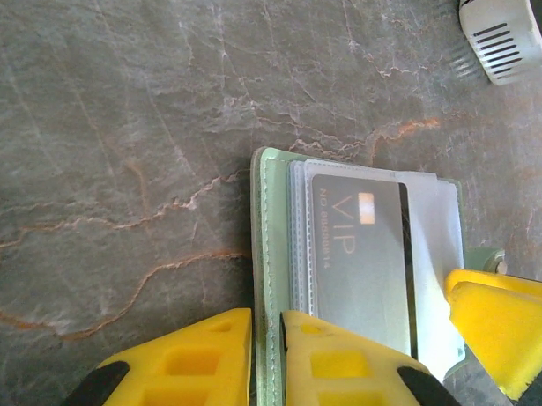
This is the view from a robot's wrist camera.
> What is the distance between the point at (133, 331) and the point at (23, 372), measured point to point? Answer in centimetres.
2.1cm
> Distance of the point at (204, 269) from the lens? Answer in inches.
3.7in
